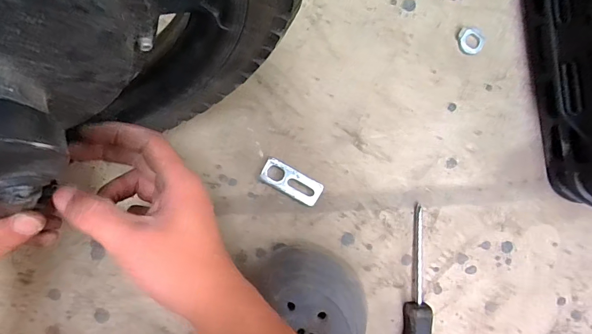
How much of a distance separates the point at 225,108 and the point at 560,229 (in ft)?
1.17

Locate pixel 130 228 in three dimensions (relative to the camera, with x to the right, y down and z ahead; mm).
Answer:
(-95, 35, 221)

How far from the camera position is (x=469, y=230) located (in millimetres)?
386

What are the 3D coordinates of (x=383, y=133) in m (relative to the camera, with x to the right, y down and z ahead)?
(0.084, -0.033, 0.369)

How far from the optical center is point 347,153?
0.37 m

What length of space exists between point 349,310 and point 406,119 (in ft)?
0.60

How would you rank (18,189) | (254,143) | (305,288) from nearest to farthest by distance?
(18,189) < (305,288) < (254,143)

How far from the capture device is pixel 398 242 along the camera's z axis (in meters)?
0.38

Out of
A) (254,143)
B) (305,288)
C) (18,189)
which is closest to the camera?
(18,189)

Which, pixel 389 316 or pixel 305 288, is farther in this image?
pixel 389 316

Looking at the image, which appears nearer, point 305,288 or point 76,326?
point 305,288

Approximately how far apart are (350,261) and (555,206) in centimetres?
21.3

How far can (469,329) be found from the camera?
393 mm

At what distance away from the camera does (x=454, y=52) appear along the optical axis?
0.37 meters

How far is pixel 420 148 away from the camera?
374 mm

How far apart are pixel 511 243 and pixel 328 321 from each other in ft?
0.68

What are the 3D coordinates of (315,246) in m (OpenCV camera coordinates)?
(0.019, 0.077, 0.373)

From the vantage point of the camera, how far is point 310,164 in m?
0.37

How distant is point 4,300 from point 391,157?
15.09 inches

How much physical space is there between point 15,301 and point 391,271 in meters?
0.35

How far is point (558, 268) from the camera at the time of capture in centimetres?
38.9

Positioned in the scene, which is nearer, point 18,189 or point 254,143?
point 18,189

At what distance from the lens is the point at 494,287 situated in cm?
39.3
